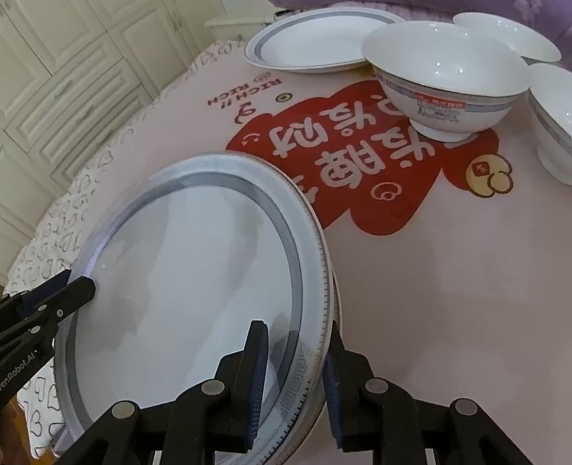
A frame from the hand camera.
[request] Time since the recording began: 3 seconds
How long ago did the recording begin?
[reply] The recording began 3 seconds ago.
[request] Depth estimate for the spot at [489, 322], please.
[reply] 5.2 in
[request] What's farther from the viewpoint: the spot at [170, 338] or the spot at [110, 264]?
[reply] the spot at [110, 264]
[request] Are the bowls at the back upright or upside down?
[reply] Upright.
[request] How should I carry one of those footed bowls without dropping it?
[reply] Support it underneath with both hands.
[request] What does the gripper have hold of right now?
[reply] The black gripper is holding a white plate with a grey band near its rim.
